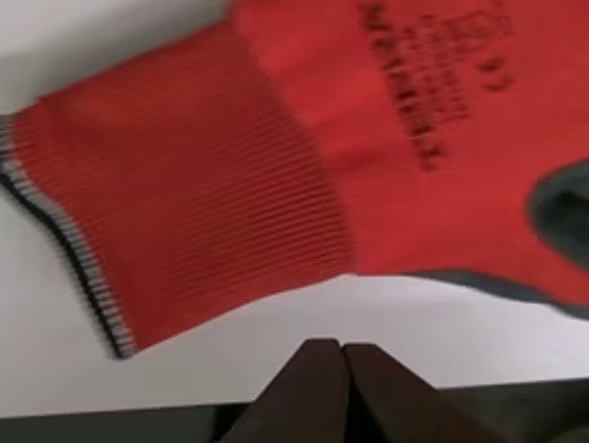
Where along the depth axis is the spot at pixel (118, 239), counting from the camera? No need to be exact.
approx. 24cm
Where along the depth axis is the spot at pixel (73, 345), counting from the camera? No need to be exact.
approx. 29cm
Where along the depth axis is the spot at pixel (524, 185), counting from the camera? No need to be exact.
approx. 23cm
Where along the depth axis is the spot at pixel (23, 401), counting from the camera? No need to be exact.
approx. 30cm
